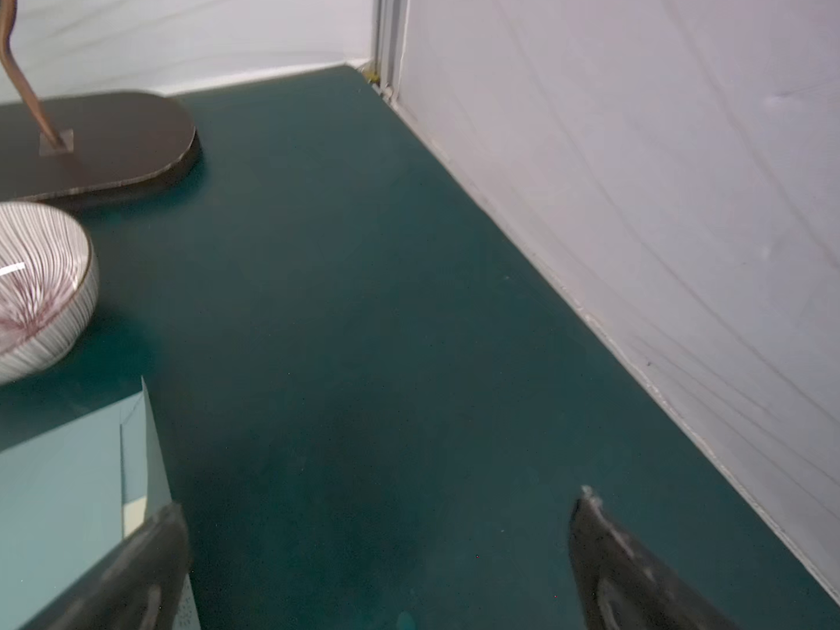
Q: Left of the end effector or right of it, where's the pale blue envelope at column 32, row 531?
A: Confirmed: left.
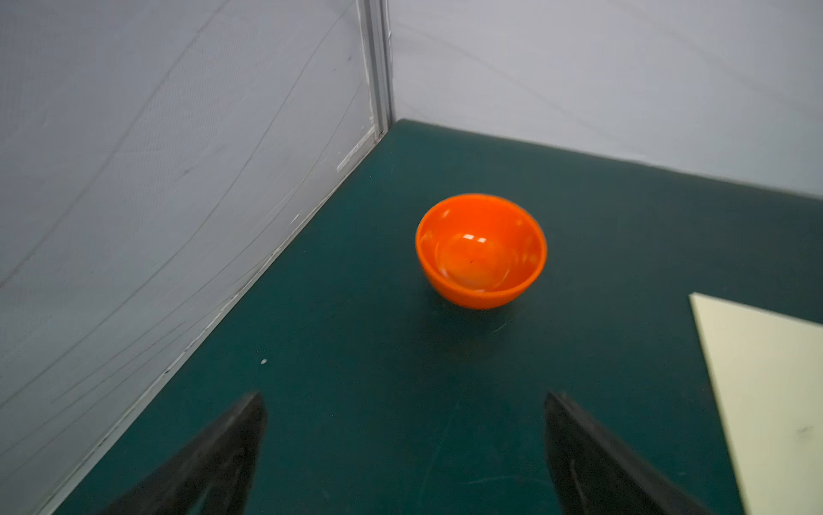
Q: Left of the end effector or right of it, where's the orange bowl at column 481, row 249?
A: Confirmed: right.
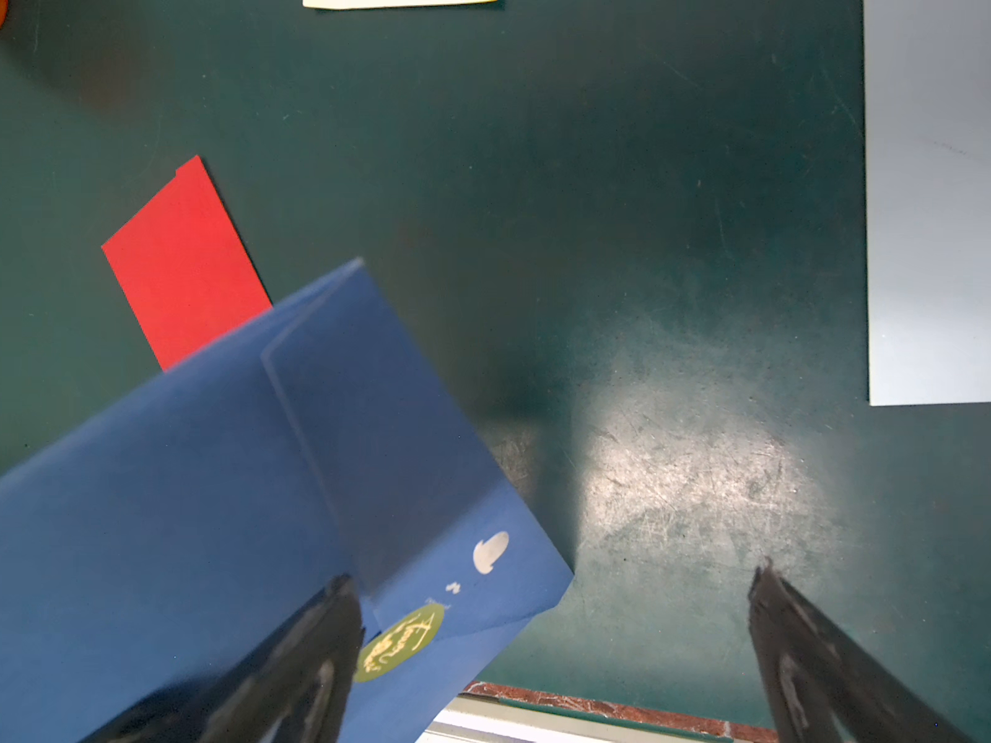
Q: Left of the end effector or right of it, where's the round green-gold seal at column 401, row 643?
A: Confirmed: left.
